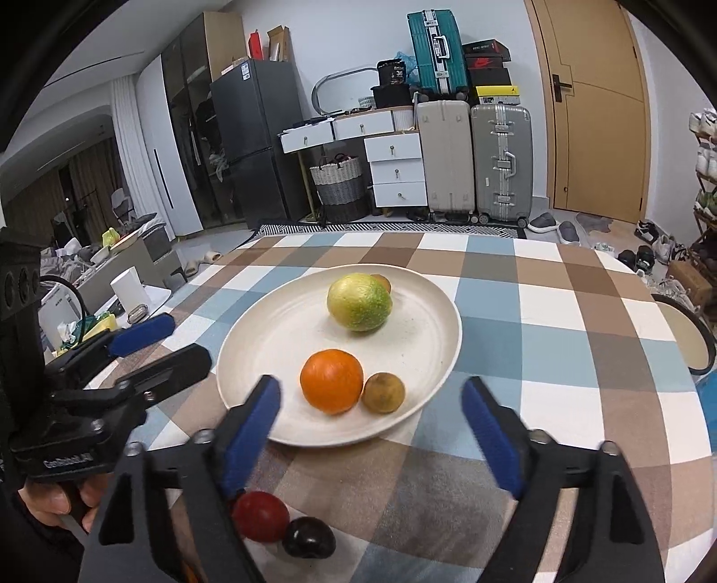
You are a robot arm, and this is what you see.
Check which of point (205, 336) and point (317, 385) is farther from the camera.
Point (205, 336).
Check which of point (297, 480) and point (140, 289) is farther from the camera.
Point (140, 289).
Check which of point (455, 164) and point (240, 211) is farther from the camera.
Point (240, 211).
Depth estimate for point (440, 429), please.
About 0.158 m.
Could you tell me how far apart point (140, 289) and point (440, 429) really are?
About 0.818 m.
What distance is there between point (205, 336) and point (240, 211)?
About 2.415 m.
